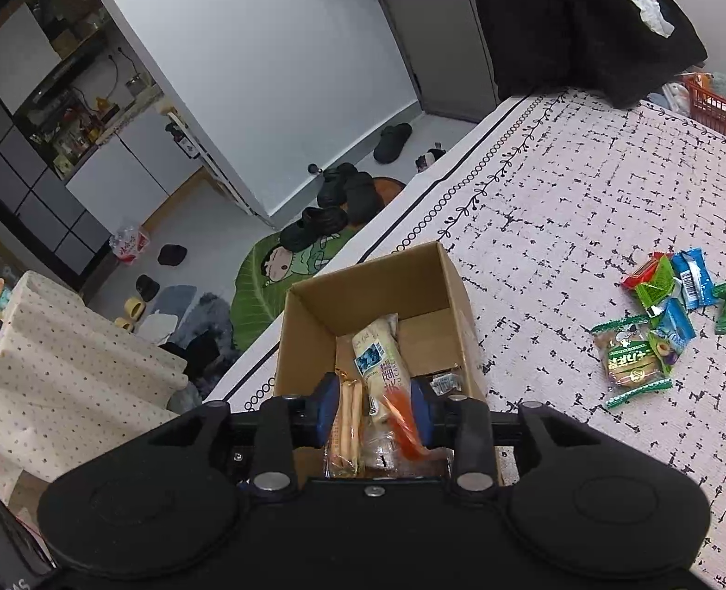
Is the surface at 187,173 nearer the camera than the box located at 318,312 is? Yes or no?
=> no
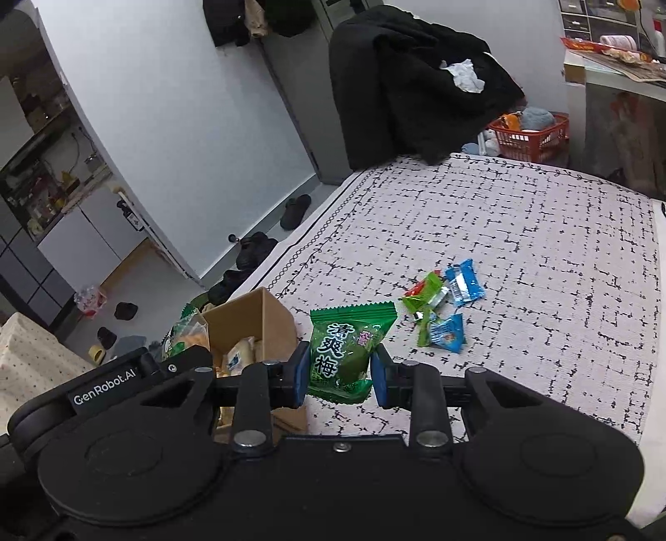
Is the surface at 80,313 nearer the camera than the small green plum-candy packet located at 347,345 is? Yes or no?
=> no
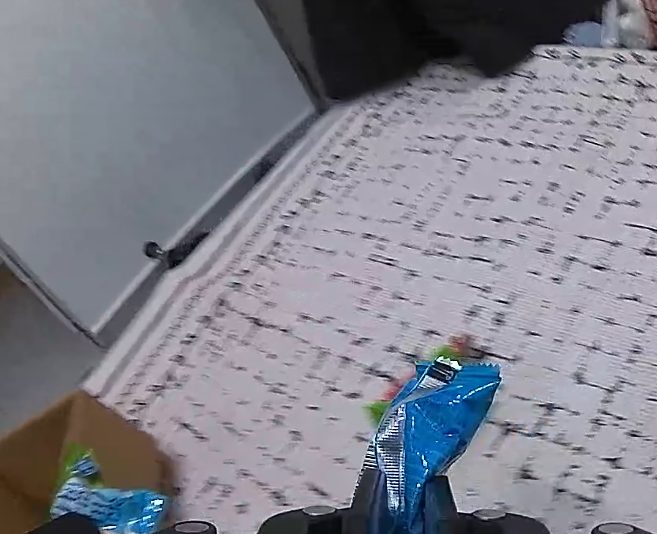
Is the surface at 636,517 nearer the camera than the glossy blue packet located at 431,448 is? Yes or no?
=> no
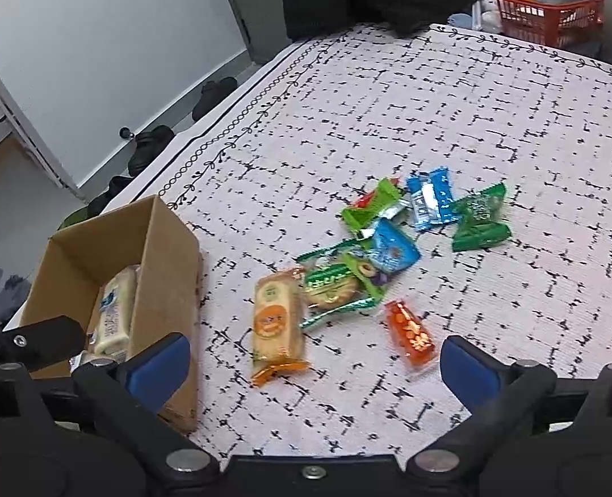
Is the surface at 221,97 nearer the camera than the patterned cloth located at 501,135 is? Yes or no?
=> no
